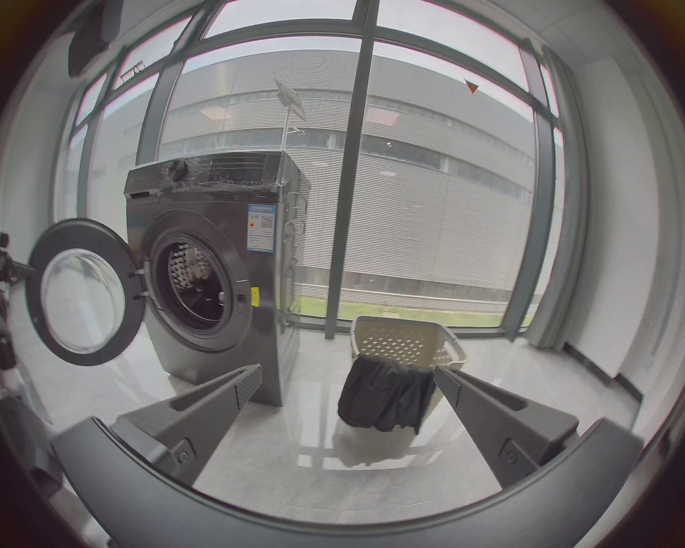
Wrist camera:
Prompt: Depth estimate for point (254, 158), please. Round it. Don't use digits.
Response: thirty-six centimetres

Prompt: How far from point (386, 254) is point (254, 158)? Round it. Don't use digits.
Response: eighty-eight centimetres

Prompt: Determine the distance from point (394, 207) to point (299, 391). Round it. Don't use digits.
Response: one hundred five centimetres

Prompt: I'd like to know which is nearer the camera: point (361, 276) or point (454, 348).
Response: point (454, 348)

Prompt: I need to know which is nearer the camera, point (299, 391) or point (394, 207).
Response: point (299, 391)

